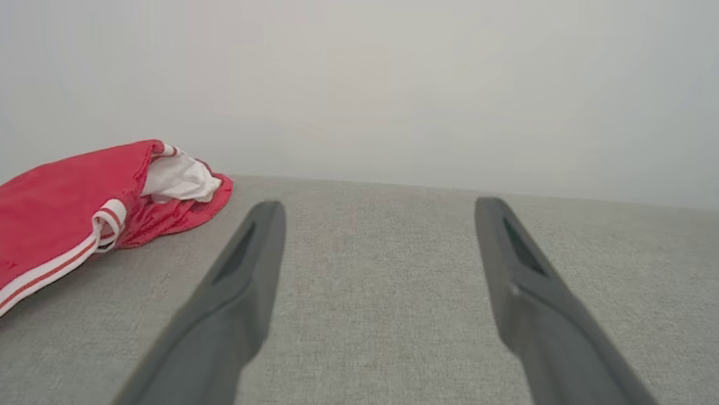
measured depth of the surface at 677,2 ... 54.1 cm
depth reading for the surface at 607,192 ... 68.2 cm
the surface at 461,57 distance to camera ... 57.2 cm
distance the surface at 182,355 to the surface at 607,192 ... 72.1 cm
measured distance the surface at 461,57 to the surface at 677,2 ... 27.9 cm
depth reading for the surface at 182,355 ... 7.3 cm
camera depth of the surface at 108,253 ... 36.5 cm
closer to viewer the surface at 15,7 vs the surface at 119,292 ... the surface at 119,292
